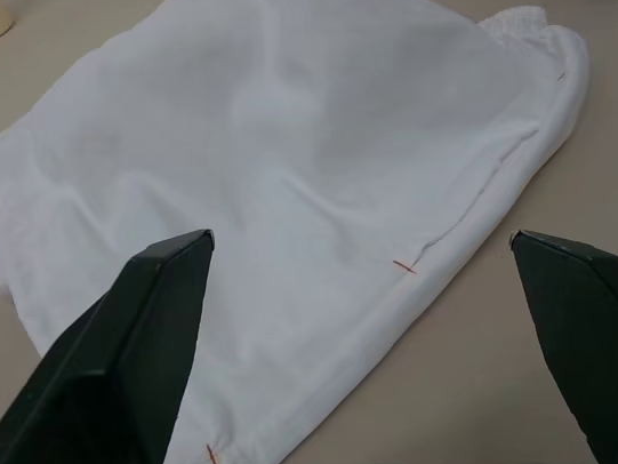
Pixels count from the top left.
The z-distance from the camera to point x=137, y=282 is 0.071 m.
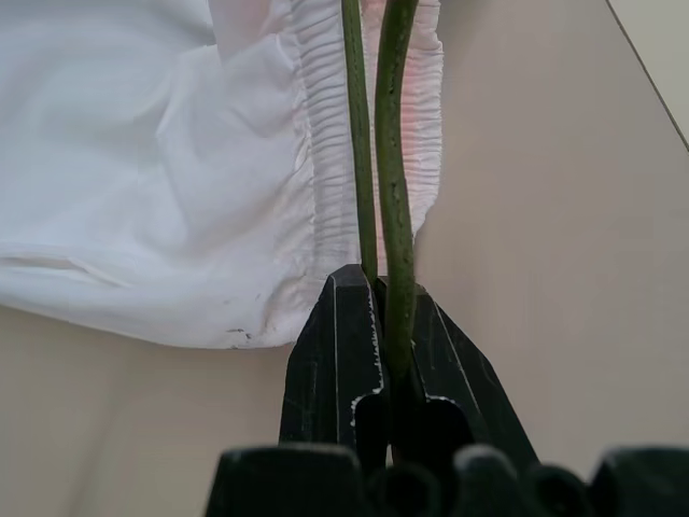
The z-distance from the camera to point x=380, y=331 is 0.067 m.
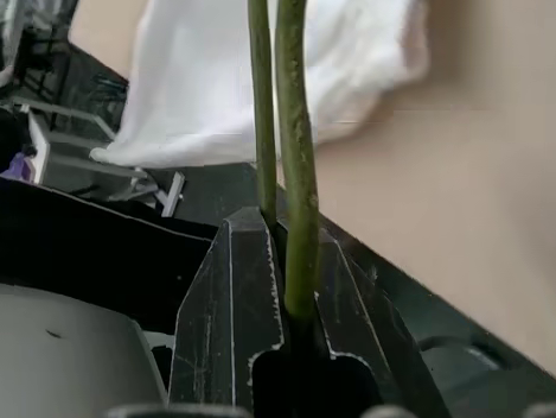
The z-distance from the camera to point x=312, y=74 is 0.227 m.
